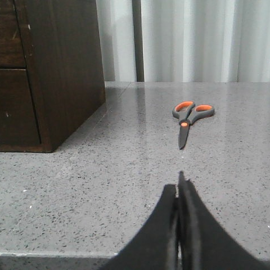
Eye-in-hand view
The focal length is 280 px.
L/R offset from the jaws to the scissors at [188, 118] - right by 1.8cm
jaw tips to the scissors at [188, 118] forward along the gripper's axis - 36.5cm
